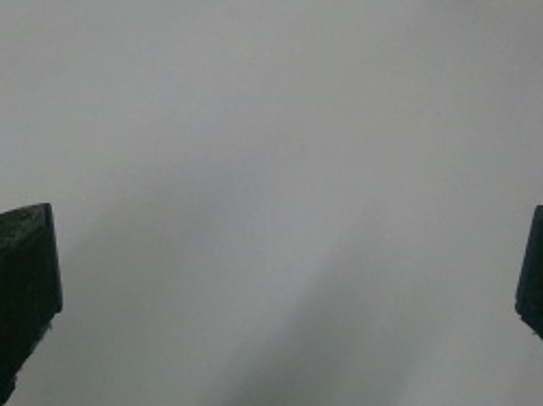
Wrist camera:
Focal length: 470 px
| the point at (87, 288) z-depth | 17.2 cm |
| depth difference (the point at (431, 147) farther than the point at (277, 217)) | 3.1 cm |
| d(the point at (431, 147), the point at (161, 320)) | 14.8 cm |
| the point at (94, 292) z-depth | 17.1 cm |
| the point at (161, 320) depth (from camera) | 16.9 cm |
| the point at (94, 292) to the point at (386, 171) straight line | 13.5 cm |
| the point at (386, 171) depth | 21.7 cm |
| 3D dist the point at (277, 217) to the point at (342, 206) | 2.9 cm |
